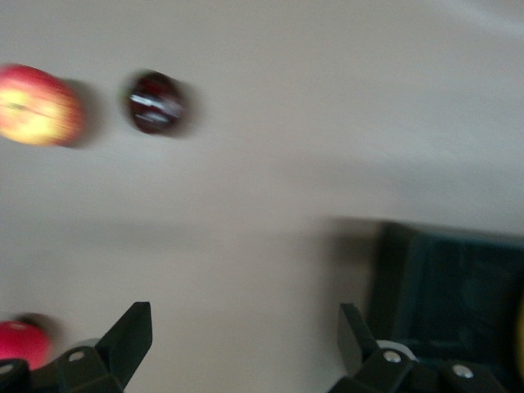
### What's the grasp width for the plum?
2.1 inches

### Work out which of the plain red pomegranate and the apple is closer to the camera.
The apple

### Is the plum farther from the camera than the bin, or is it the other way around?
The bin

